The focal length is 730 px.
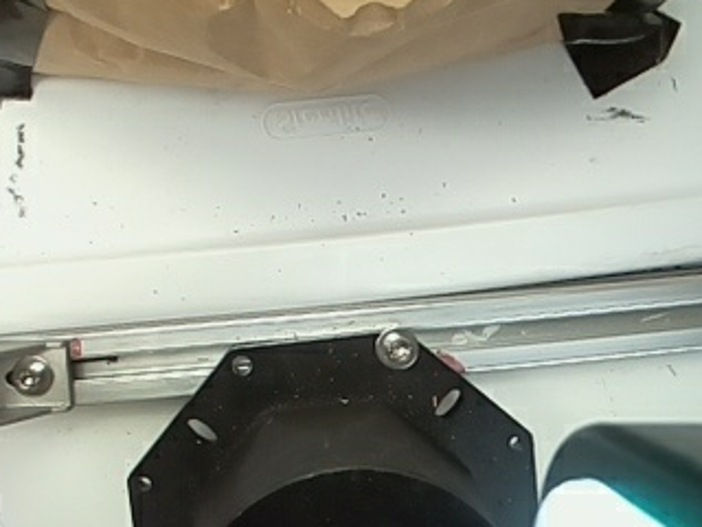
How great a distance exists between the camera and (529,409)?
30.5 centimetres

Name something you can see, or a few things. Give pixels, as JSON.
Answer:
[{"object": "white tray", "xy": [349, 198]}]

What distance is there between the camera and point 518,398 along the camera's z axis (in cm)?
30.4

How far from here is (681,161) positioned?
29.8cm

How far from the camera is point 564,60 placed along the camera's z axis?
291 mm

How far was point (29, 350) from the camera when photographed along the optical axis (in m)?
0.27
